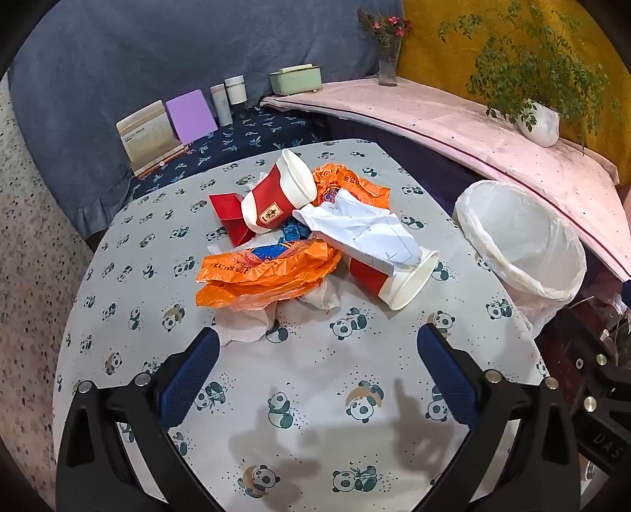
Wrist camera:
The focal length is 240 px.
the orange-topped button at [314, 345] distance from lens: not in this picture
the spot at [455, 260] depth from viewpoint: 25.3 cm
tabletop in view: YES
lens-to-spot at [307, 267] distance: 19.0 cm
